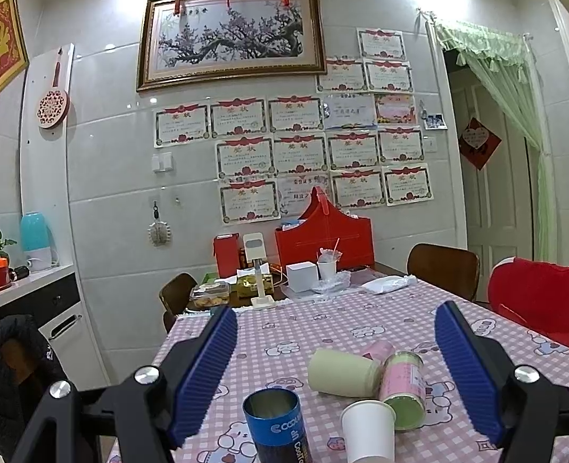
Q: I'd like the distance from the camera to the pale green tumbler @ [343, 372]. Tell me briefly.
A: That's 48.6 cm.
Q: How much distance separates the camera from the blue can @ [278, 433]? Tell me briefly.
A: It's 31.5 cm away.
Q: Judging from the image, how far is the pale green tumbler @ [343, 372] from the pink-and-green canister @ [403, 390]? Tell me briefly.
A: Approximately 11.9 cm.
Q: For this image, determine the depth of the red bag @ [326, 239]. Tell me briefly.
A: The camera is 139.7 cm from the red bag @ [326, 239].
